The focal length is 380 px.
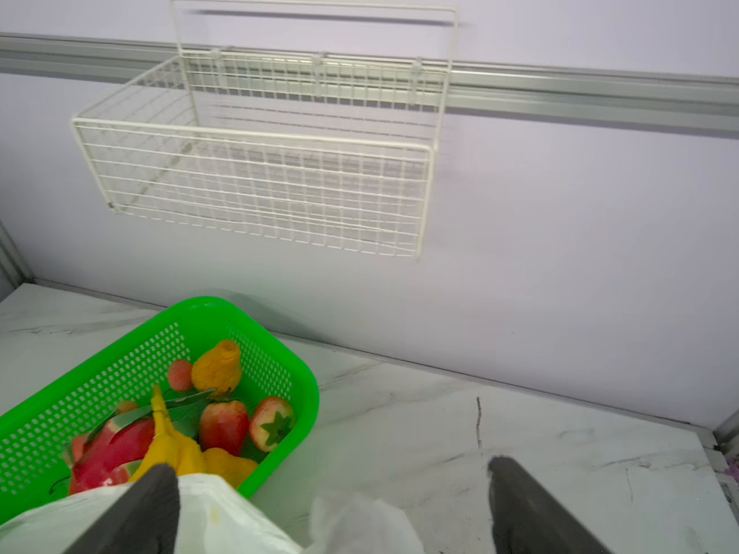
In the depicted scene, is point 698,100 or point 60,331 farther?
point 60,331

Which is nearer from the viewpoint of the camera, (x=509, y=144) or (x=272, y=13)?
(x=272, y=13)

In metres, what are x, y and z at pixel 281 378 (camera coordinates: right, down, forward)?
(-0.115, 0.121, 0.479)

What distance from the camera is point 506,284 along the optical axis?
491mm

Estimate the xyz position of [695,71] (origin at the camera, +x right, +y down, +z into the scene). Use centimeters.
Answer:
(25.3, -15.2, 32.3)

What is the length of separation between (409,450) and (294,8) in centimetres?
48.0

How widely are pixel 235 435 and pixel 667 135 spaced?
0.520 m

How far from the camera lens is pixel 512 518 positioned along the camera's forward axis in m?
0.086

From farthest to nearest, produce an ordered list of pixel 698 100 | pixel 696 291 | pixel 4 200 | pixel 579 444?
pixel 4 200 > pixel 579 444 > pixel 696 291 > pixel 698 100

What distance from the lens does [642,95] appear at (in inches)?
12.65

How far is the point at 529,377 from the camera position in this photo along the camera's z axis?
1.914 feet

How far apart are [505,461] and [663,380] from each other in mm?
571

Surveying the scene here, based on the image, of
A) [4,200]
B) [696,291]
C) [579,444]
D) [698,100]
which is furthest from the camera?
[4,200]

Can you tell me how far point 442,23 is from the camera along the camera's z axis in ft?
1.063

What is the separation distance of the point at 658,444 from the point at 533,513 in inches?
23.15

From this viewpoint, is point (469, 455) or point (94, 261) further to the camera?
point (94, 261)

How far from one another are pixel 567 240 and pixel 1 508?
0.686m

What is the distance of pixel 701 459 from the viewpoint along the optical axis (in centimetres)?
52.9

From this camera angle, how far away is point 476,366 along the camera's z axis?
0.591 m

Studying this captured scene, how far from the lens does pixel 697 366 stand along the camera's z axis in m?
0.518

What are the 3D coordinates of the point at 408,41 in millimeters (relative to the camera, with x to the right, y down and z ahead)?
(33, -196, 335)

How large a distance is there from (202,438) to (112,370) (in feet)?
0.475

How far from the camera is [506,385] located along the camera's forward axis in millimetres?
586
